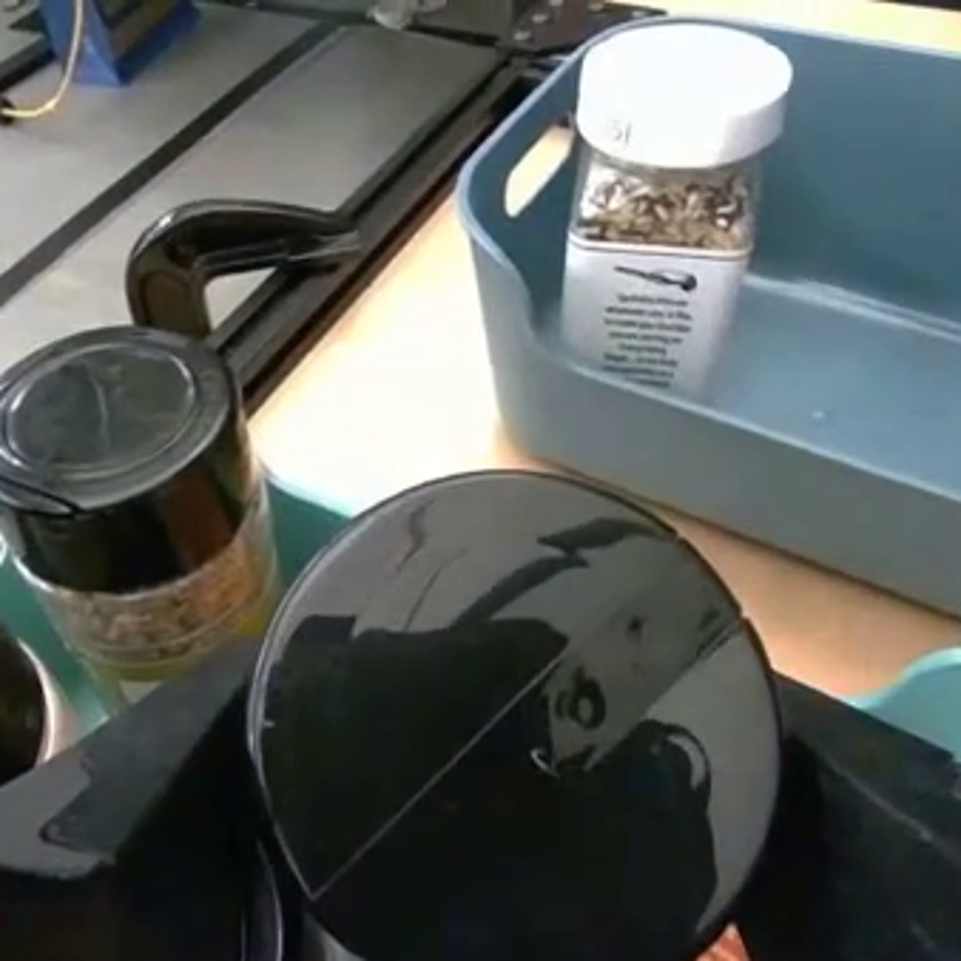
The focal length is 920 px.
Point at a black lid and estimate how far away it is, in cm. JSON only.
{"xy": [106, 436], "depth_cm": 14.5}
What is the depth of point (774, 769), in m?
0.07
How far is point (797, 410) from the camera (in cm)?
28.5
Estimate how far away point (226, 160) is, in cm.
206.9
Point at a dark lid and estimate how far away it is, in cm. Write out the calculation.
Position in the image: (516, 712)
Endpoints: (268, 636), (761, 848)
Size in pixels = sqrt((761 - 268)^2 + (848 - 636)^2) = 537 px
True size ≈ 4.4 cm
Distance from the camera = focal length * true size / size in pixels = 920 * 4.4 / 537 = 7.5 cm
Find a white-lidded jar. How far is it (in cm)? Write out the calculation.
Position in the image: (680, 81)
Endpoints: (579, 182), (753, 221)
Size in pixels = sqrt((753 - 579)^2 + (221 - 182)^2) = 178 px
True size ≈ 4.1 cm
Distance from the camera = focal length * true size / size in pixels = 920 * 4.1 / 178 = 21.2 cm
